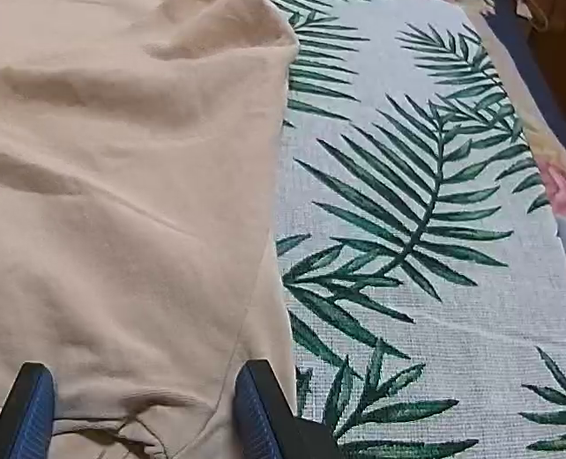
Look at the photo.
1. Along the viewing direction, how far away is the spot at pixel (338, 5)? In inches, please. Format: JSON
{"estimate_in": 11.9}
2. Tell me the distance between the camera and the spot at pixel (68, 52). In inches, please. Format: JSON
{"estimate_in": 8.3}
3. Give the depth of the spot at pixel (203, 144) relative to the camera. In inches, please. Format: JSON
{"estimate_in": 7.0}
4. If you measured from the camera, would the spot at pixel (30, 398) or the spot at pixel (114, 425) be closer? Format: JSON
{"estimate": "spot at pixel (30, 398)"}
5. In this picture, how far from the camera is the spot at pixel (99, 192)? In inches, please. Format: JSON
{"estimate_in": 6.0}
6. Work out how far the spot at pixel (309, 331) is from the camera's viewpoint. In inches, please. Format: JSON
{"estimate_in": 5.7}
